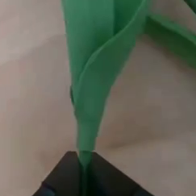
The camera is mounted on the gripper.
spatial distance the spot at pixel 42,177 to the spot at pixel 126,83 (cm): 6.3
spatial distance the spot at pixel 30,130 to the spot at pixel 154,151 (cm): 6.2
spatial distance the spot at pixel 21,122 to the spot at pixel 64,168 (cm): 5.6
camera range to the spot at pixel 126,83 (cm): 12.7
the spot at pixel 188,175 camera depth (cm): 12.7
